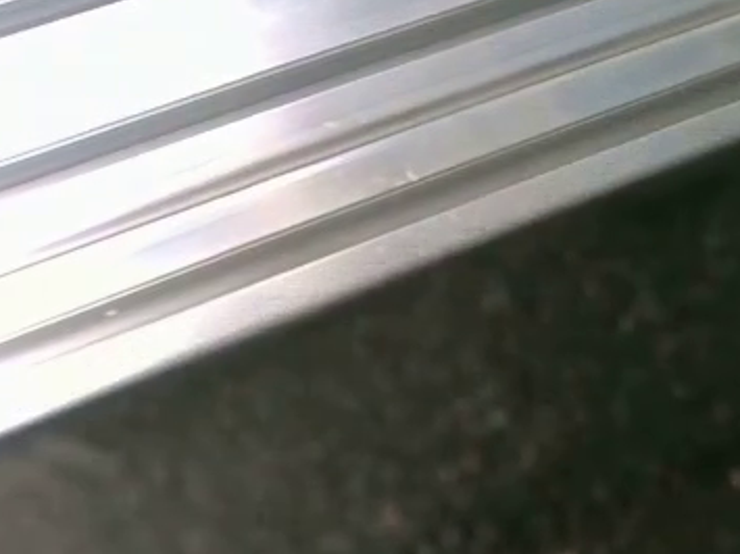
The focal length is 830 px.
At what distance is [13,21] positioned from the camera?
219 millimetres

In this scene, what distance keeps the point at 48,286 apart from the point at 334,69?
0.087 m

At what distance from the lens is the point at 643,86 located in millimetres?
218

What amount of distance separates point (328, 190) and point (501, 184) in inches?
1.73

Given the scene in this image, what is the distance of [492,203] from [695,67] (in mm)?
69

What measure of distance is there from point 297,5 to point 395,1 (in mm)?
25

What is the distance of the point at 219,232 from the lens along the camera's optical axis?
0.208 meters

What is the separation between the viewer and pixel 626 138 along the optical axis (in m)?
0.216

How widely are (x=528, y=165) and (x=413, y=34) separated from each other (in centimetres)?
4.6

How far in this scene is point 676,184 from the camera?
25mm

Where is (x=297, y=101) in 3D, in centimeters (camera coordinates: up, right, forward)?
(4.4, -1.8, 21.6)

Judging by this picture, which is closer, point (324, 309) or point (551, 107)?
point (324, 309)

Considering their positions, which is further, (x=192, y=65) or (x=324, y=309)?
(x=192, y=65)

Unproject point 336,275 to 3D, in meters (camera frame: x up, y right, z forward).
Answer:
(0.000, -0.008, 0.206)

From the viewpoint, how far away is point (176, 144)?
0.213 meters

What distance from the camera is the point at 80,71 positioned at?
0.711ft

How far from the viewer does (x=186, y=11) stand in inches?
8.68

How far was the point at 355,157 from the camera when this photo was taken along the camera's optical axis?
213 millimetres

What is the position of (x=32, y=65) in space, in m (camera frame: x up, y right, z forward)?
(0.051, -0.081, 0.217)

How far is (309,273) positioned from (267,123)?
40 mm
